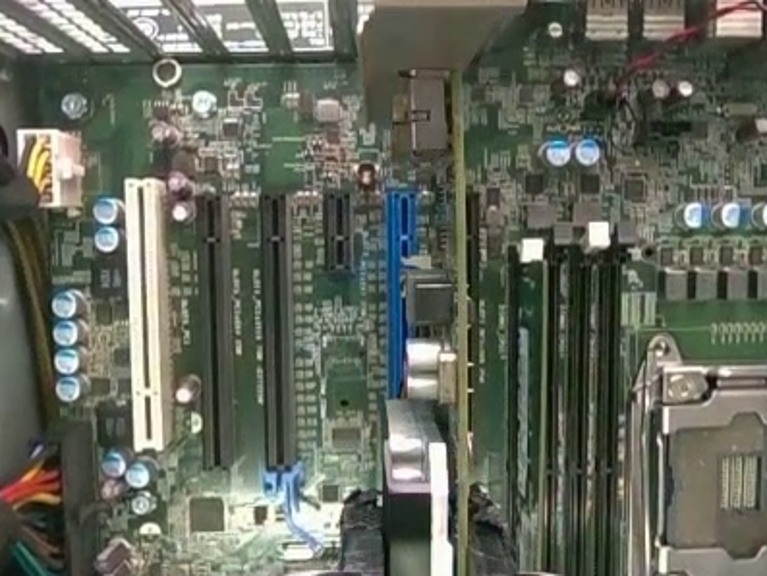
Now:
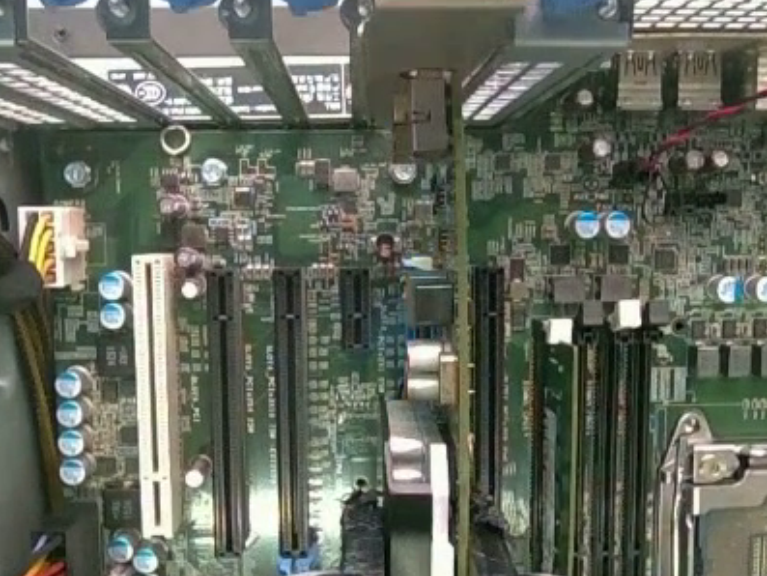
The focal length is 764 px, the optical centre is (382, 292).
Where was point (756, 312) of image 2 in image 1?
[722, 239]
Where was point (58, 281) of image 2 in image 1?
[55, 201]
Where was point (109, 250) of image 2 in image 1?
[103, 178]
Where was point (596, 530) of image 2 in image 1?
[569, 450]
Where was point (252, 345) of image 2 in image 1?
[239, 269]
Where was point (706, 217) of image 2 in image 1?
[673, 147]
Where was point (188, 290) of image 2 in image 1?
[178, 213]
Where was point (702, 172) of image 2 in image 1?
[669, 104]
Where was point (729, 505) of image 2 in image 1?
[697, 424]
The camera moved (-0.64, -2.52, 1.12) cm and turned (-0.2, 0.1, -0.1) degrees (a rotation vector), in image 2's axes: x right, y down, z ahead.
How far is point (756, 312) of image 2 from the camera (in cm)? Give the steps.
In image 1: (722, 239)
Lens distortion: small
Corrected for the turn = (722, 239) rotated by (0.2, -0.1, 0.1) degrees = (721, 237)
Parallax in y = 237 - 312 = -75 px
Pixels from centre = 237 - 292 = -55 px
Depth = (focal length * move down - pixels from centre * move ahead) / parallax = (764 * (-2.52) - (-55) * 1.12) / (-75) = (-1925.28 - (-61.6)) / (-75) = -1863.68 / (-75) = 24.8 cm
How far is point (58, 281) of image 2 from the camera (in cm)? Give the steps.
In image 1: (55, 201)
Lens distortion: small
Corrected for the turn = (55, 201) rotated by (0.2, -0.1, 0.1) degrees = (53, 198)
Parallax in y = 198 - 281 = -83 px
Pixels from centre = 198 - 292 = -94 px
Depth = (focal length * move down - pixels from centre * move ahead) / parallax = (764 * (-2.52) - (-94) * 1.12) / (-83) = (-1925.28 - (-105.28)) / (-83) = -1820 / (-83) = 21.9 cm
